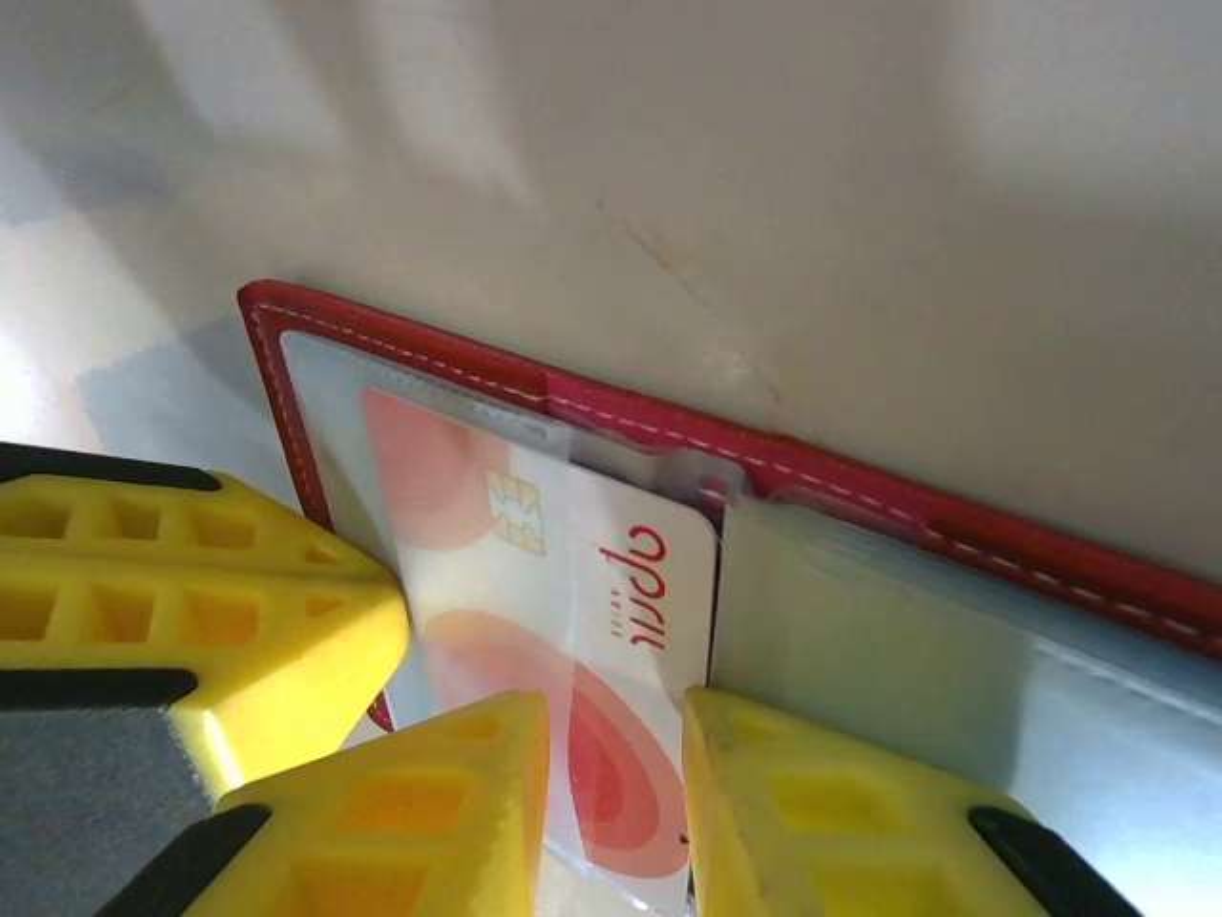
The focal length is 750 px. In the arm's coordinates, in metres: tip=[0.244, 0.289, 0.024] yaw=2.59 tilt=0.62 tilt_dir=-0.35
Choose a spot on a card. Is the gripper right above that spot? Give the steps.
Card: pixel (558, 581)
Going straight down, the gripper lands at: (634, 707)
Gap right in the picture ≈ -0.012 m
Gap up in the picture ≈ 0.015 m
Picture right, in the arm's axes = (cos(yaw), sin(yaw)) = (cos(2.59), sin(2.59)) = (-0.852, 0.524)
Picture up, in the arm's axes = (-sin(yaw), cos(yaw)) = (-0.524, -0.852)
Move = gap right * picture right + gap up * picture up = -0.012 * (-0.852, 0.524) + 0.015 * (-0.524, -0.852) = (0.002, -0.019) m
Target = tip + move = (0.244, 0.289) + (0.002, -0.019) = (0.246, 0.270) m
Distance to move = sqrt(0.002^2 + (-0.019)^2) = 0.019 m
Lined up (within 0.02 m)? 0.019 < 0.02, so yes
